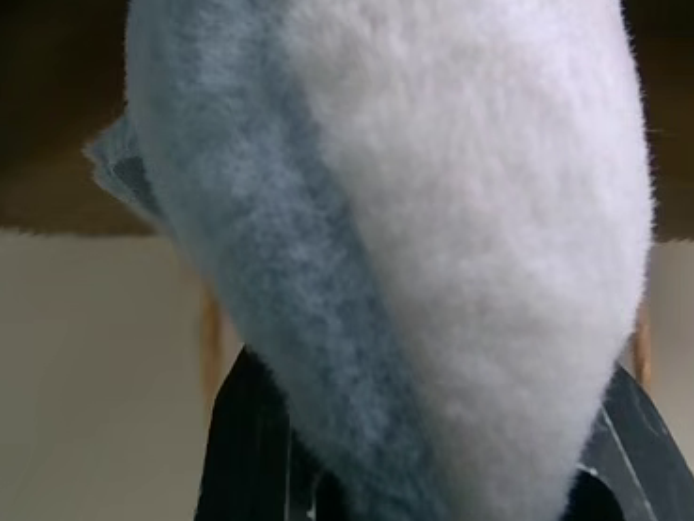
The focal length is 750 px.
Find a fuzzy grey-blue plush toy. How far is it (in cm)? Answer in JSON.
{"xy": [380, 134], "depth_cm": 5.4}
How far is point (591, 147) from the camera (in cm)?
5.7
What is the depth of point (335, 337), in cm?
5.6
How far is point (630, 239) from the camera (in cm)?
6.1
